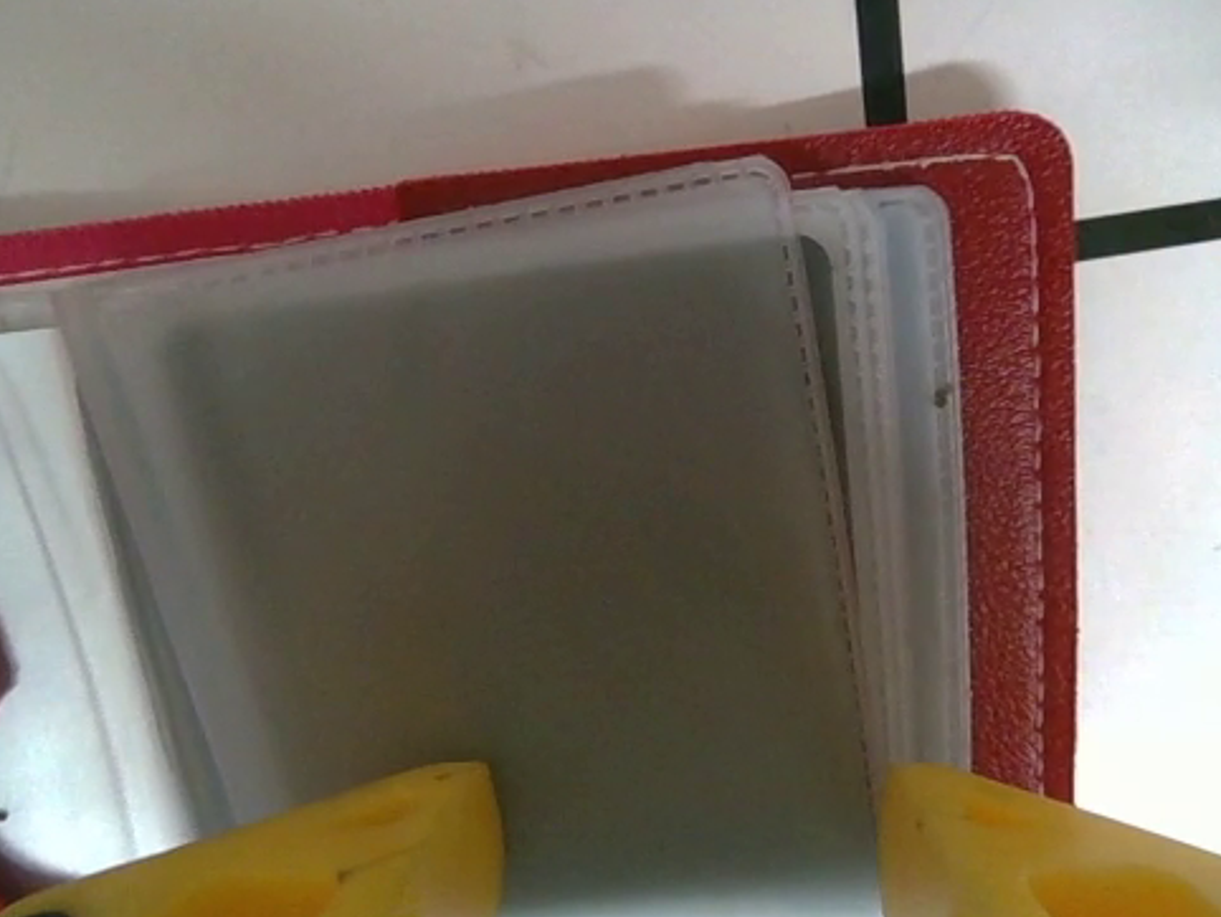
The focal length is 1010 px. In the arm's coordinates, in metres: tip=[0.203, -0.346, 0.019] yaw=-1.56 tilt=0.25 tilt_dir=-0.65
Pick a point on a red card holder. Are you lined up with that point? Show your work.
Red card holder: at (1042, 467)
Where the gripper would land: (680, 796)
Error right in the image ~ 0.033 m
Error up in the image ~ 0.032 m
Image right, in the arm's axes = (cos(yaw), sin(yaw)) = (cos(-1.56), sin(-1.56)) = (0.011, -1.000)
Image up, in the arm's axes = (-sin(yaw), cos(yaw)) = (1.000, 0.011)
Move = error right * image right + error up * image up = 0.033 * (0.011, -1.000) + 0.032 * (1.000, 0.011) = (0.032, -0.033) m
New position = tip + move = (0.203, -0.346) + (0.032, -0.033) = (0.235, -0.379) m
Length of the move = sqrt(0.032**2 + (-0.033)**2) = 0.046 m
Lined up (within 0.02 m)? 0.046 >= 0.02, so no
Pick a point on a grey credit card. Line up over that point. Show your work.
Grey credit card: at (675, 695)
Where the gripper would land: (680, 796)
Error right in the image ~ -0.001 m
Error up in the image ~ 0.011 m
Image right, in the arm's axes = (cos(yaw), sin(yaw)) = (cos(-1.56), sin(-1.56)) = (0.011, -1.000)
Image up, in the arm's axes = (-sin(yaw), cos(yaw)) = (1.000, 0.011)
Move = error right * image right + error up * image up = -0.001 * (0.011, -1.000) + 0.011 * (1.000, 0.011) = (0.011, 0.001) m
New position = tip + move = (0.203, -0.346) + (0.011, 0.001) = (0.214, -0.345) m
Length of the move = sqrt(0.011**2 + 0.001**2) = 0.011 m
Lined up before the move (within 0.02 m)? 0.011 < 0.02, so yes
